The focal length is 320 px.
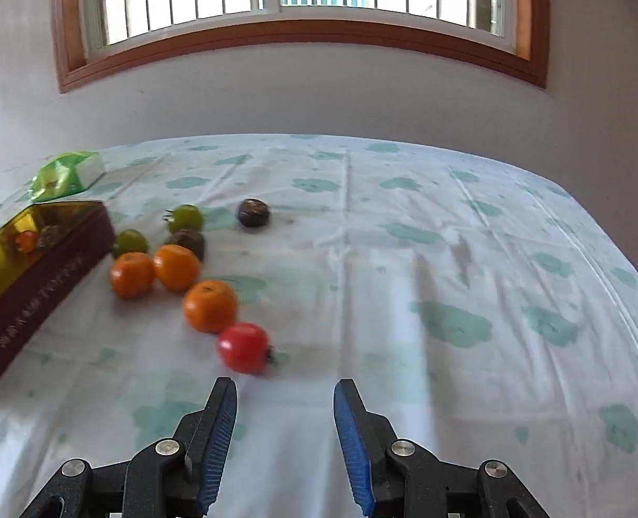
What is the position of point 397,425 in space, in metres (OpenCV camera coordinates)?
(0.047, 0.092, 0.160)

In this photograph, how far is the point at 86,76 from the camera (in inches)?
29.28

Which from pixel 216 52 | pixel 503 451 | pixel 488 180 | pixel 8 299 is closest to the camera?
pixel 503 451

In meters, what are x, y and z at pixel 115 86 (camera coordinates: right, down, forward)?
(-0.631, -0.598, 0.782)

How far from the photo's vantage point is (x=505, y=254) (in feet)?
1.03

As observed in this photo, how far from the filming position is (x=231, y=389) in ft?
0.35

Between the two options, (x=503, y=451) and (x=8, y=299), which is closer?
(x=503, y=451)

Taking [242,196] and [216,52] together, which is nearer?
[242,196]

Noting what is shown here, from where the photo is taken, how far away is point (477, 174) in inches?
20.65

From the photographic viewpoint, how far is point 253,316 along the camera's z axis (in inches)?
8.87

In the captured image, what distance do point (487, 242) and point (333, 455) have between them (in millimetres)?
289

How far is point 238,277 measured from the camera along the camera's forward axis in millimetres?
261

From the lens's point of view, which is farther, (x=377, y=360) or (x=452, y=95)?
(x=452, y=95)

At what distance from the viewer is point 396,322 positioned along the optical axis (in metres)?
0.23

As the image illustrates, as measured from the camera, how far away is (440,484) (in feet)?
0.19

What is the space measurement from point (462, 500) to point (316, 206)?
33.6 cm

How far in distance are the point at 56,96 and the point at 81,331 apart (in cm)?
118.5

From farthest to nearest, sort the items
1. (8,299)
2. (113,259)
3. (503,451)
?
(113,259), (8,299), (503,451)

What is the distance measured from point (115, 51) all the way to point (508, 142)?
50.89 inches

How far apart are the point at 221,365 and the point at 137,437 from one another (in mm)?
72

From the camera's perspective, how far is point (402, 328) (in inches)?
8.70

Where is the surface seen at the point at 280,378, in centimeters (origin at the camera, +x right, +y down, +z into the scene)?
(-2.3, 7.2, 18.4)

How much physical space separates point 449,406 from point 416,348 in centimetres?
4.8
